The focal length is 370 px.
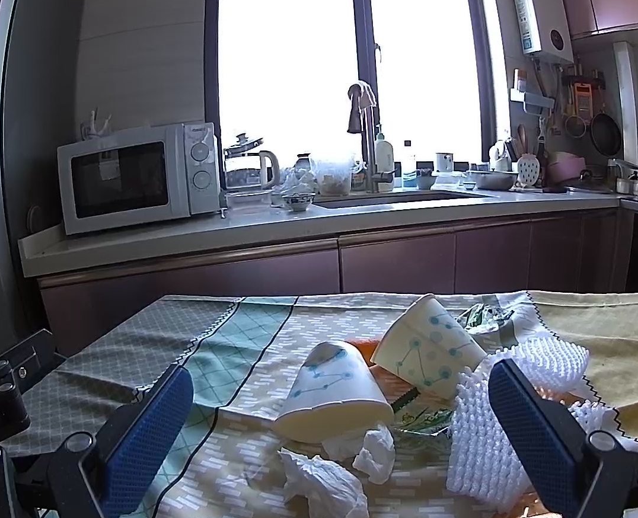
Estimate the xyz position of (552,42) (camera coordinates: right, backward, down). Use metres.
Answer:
(1.248, -1.422, -1.198)

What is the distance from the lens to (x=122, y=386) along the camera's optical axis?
31.6 cm

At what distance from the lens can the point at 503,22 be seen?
147.2 centimetres

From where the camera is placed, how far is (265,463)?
0.235 meters

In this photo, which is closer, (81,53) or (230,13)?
(81,53)

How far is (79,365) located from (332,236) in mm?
608

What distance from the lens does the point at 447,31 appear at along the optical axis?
155.7cm

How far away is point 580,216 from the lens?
1153 millimetres

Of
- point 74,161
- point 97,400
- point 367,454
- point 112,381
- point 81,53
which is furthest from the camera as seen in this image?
point 81,53

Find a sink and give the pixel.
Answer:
(396, 198)

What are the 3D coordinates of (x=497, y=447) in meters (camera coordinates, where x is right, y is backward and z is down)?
(0.110, -0.185, 0.118)

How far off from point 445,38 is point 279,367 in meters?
1.869

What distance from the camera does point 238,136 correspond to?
1226 mm

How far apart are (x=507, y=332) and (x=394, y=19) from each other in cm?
165.0

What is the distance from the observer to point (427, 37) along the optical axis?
60.32 inches

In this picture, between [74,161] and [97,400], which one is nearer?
[97,400]

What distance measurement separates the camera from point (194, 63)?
115.6 cm

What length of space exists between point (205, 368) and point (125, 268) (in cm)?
46.0
